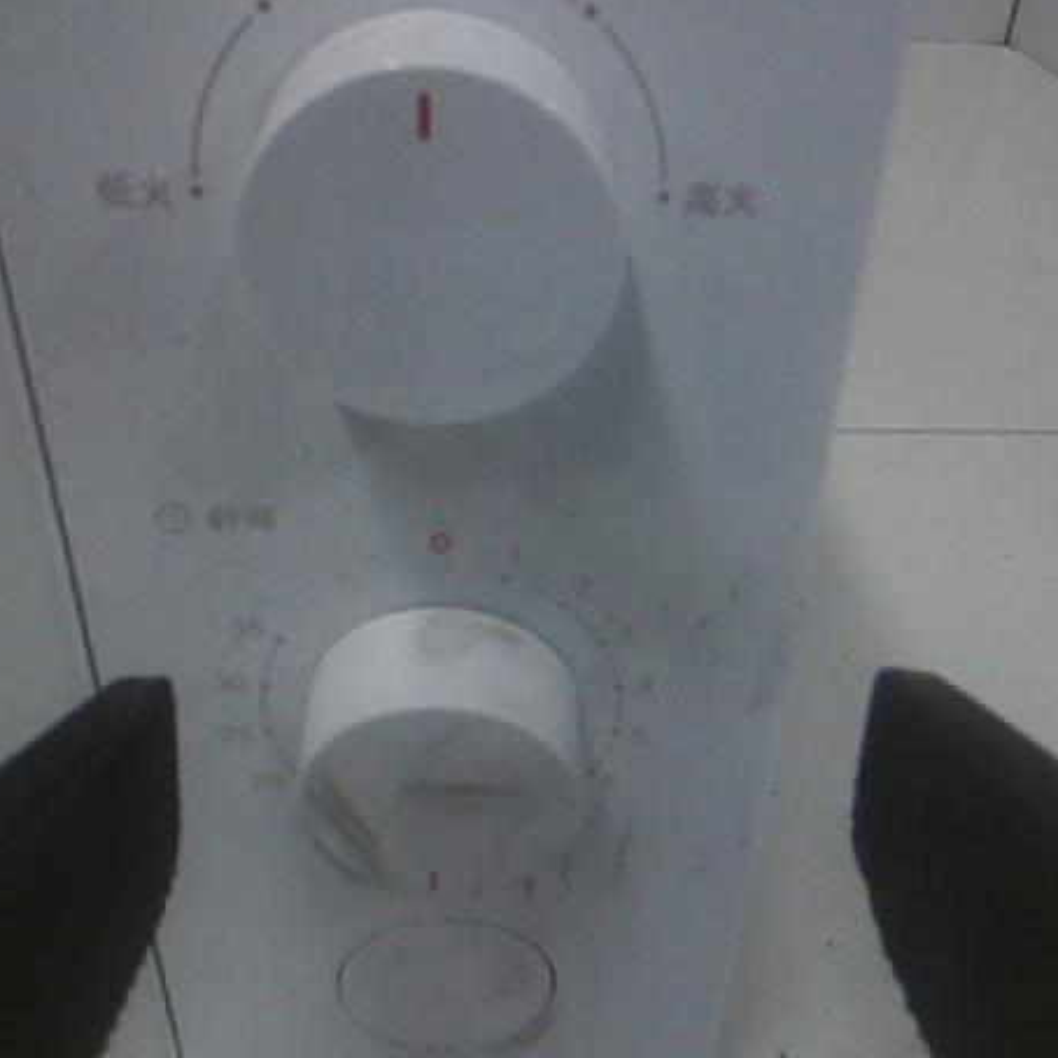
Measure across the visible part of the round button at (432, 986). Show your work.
Real size: about 3.6 cm
Edge pixels: (336, 986), (553, 986)
Size in pixels = 553 - 336 = 217 px
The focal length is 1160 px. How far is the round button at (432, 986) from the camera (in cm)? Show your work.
Depth = focal length * real size / size in pixels = 1160 * 3.6 / 217 = 19.2 cm
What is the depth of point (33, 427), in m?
0.137
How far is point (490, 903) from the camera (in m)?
0.183
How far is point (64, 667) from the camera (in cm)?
15.7
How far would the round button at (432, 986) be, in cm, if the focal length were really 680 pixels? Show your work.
Depth = focal length * real size / size in pixels = 680 * 3.6 / 217 = 11.3 cm
